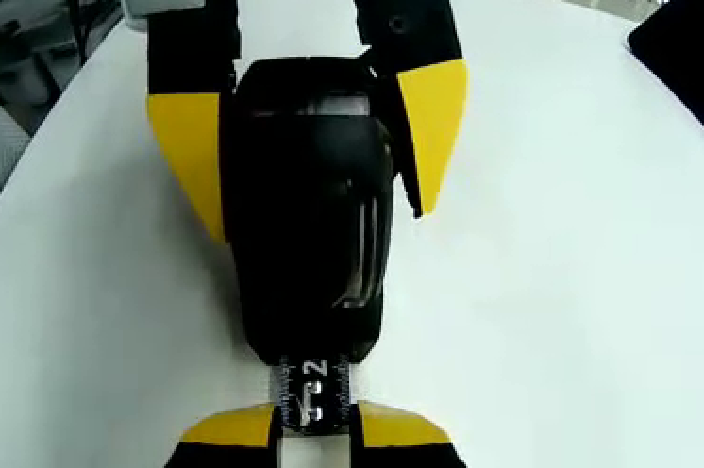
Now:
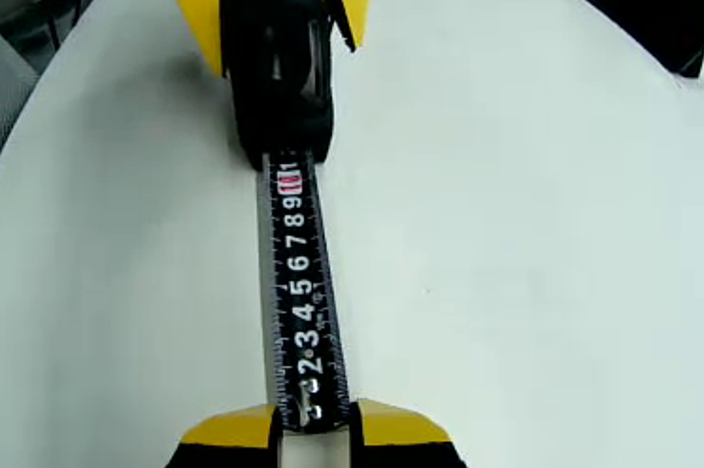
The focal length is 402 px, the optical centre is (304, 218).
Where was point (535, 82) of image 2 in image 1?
[614, 209]
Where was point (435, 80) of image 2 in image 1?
[503, 210]
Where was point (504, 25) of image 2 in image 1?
[580, 119]
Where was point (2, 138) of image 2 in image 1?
out of view
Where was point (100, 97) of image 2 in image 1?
[89, 186]
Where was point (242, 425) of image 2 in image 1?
on the gripper
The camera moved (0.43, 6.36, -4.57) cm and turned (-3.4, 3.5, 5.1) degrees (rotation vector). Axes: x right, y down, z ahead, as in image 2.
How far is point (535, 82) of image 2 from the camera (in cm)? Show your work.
Match in image 1: (614, 209)
Lens distortion: too large to triangulate
Estimated depth ≈ 23.5 cm
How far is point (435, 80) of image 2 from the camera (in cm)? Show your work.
Match in image 1: (503, 210)
Lens distortion: too large to triangulate
Estimated depth ≈ 23.1 cm
